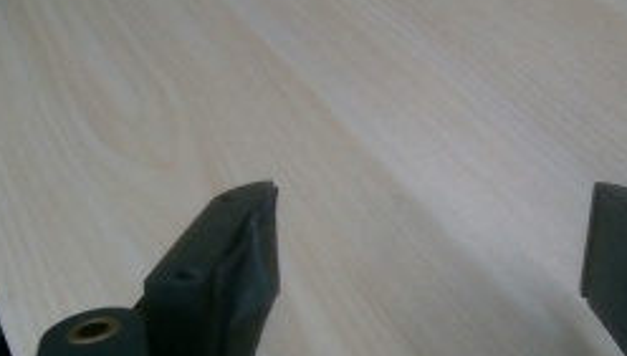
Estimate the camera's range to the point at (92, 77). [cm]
Estimated at 20.1 centimetres.
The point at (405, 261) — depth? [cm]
About 13.6 centimetres.
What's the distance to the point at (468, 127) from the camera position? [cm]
I'd say 14.7 centimetres.
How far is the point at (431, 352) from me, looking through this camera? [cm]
Maybe 12.5 centimetres.
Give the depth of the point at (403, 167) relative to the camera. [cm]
That's 14.8 centimetres.
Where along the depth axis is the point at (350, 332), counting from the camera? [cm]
Roughly 13.3 centimetres from the viewpoint.
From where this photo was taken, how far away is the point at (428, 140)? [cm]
14.9 centimetres.
